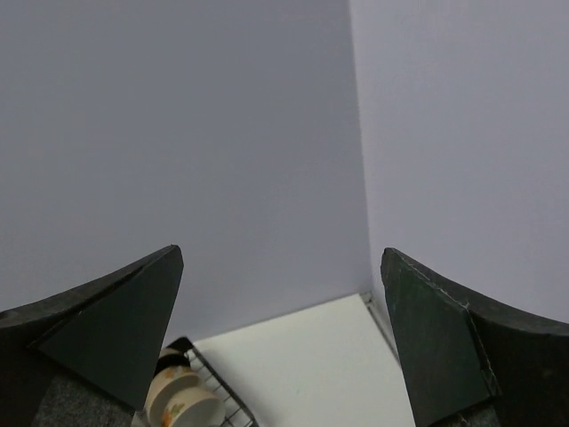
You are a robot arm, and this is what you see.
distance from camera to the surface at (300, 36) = 57.1cm
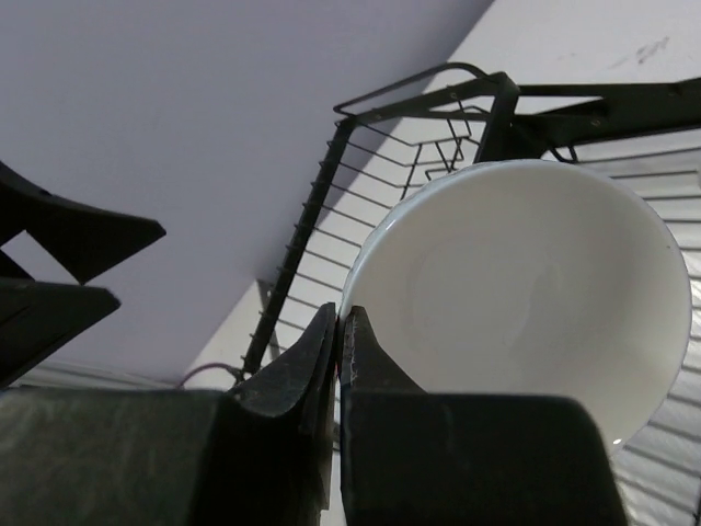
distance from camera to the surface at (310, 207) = 43.2cm
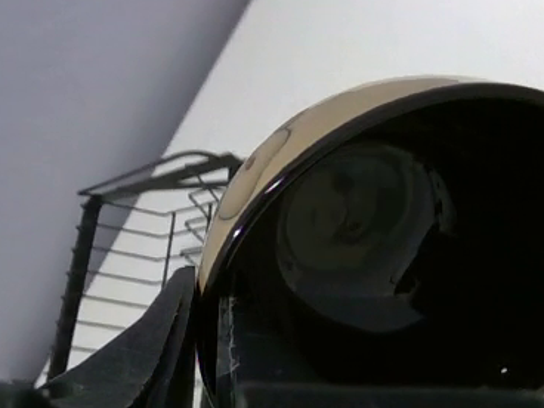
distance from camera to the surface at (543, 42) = 43.1cm
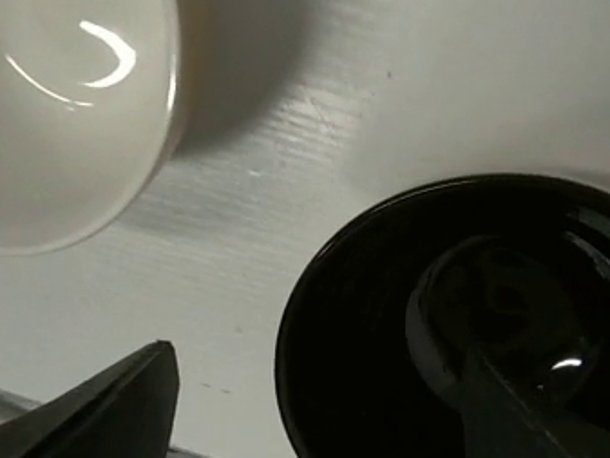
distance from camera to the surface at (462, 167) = 20.5cm
